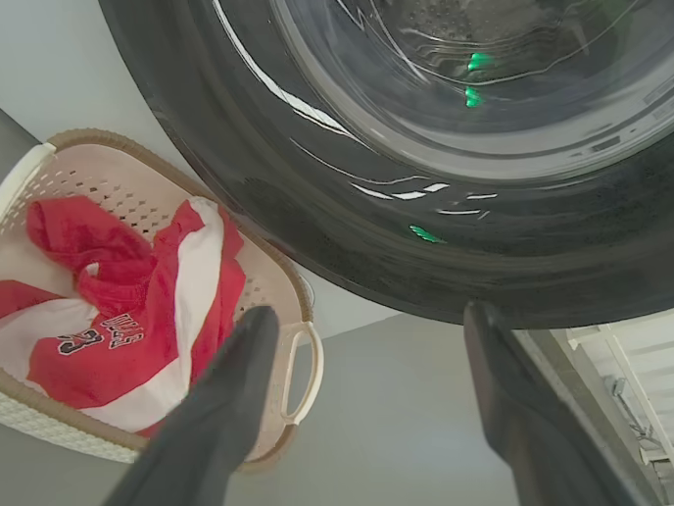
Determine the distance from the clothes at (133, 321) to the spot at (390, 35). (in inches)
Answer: around 12.5 inches
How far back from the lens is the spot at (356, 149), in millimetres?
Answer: around 373 millimetres
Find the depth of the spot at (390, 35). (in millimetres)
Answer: around 388 millimetres
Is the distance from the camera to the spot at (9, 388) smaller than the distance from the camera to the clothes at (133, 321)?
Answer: yes
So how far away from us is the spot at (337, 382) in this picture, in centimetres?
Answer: around 76.4 centimetres
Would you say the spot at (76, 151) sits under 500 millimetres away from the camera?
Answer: yes
